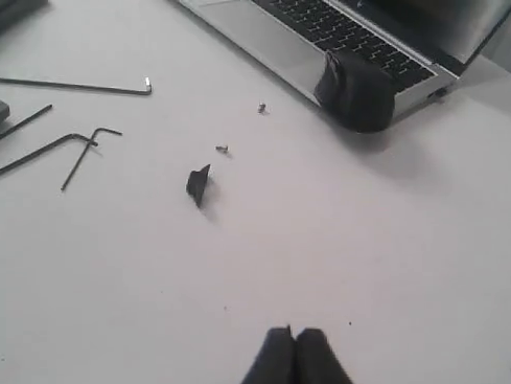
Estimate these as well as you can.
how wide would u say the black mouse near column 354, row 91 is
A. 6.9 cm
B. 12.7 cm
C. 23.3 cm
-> A. 6.9 cm
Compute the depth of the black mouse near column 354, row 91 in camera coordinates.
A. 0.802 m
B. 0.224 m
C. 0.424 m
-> C. 0.424 m
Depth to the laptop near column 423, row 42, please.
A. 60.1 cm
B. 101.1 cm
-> A. 60.1 cm
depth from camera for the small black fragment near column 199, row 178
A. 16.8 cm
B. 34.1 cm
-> B. 34.1 cm
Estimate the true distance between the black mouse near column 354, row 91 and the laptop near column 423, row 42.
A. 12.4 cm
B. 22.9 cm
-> B. 22.9 cm
